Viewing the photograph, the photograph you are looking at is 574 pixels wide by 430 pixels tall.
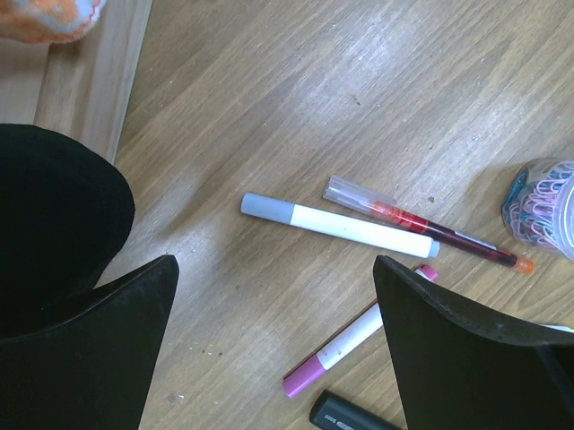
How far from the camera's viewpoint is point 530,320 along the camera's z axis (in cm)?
23.4

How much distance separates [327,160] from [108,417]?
6.55 inches

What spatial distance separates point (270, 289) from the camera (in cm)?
22.4

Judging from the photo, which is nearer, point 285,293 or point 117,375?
point 117,375

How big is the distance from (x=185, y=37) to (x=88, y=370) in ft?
0.601

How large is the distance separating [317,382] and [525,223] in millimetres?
163

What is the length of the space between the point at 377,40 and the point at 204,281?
7.08 inches

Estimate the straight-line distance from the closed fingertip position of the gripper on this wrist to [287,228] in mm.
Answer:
71

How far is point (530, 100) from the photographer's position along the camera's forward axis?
0.214 meters

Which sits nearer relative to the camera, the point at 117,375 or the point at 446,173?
the point at 117,375

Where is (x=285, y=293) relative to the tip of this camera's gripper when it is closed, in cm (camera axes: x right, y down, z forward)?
(0.4, 2.9, 7.5)

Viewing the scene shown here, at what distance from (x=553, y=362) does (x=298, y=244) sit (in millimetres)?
175

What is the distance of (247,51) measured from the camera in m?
0.203

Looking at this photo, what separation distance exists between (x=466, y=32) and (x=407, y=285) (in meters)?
0.179

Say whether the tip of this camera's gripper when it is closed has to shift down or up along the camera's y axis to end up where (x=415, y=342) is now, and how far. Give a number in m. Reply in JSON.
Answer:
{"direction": "down", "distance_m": 0.017}

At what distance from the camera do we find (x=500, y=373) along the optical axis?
61 mm

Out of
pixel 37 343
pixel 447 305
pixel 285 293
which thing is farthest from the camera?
pixel 285 293

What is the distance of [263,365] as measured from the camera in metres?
0.231

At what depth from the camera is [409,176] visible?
217mm

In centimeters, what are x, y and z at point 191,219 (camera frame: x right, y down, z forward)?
(-6.0, 0.0, 21.6)

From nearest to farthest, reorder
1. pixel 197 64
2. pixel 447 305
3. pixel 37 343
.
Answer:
pixel 37 343
pixel 447 305
pixel 197 64

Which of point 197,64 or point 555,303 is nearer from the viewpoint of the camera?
point 197,64

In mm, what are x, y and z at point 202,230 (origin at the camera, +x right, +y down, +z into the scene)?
(-54, 7, 217)

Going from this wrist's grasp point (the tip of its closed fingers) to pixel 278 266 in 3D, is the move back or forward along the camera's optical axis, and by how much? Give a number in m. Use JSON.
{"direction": "forward", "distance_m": 0.073}

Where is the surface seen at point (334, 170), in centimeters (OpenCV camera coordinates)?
(2.7, -3.0, 21.5)

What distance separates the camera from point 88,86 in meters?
0.161

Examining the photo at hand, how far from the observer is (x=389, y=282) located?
127 millimetres
